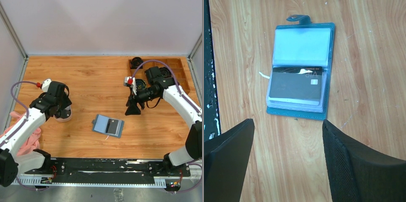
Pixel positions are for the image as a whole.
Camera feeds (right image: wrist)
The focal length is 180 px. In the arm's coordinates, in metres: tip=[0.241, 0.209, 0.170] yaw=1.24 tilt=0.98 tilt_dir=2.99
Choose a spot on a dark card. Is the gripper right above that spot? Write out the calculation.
Dark card: pixel (296, 86)
Where the gripper would land: (314, 120)
Error right in the image ≈ -0.026 m
Error up in the image ≈ 0.055 m
Image right, in the arm's axes = (cos(yaw), sin(yaw)) = (cos(1.24), sin(1.24)) = (0.325, 0.946)
Image up, in the arm's axes = (-sin(yaw), cos(yaw)) = (-0.946, 0.325)
Move = error right * image right + error up * image up = -0.026 * (0.325, 0.946) + 0.055 * (-0.946, 0.325) = (-0.060, -0.007) m
Goal = tip + move = (0.241, 0.209) + (-0.060, -0.007) = (0.181, 0.202) m
Length of the move = sqrt((-0.060)^2 + (-0.007)^2) = 0.060 m
Lined up (within 0.02 m)? 0.060 >= 0.02, so no
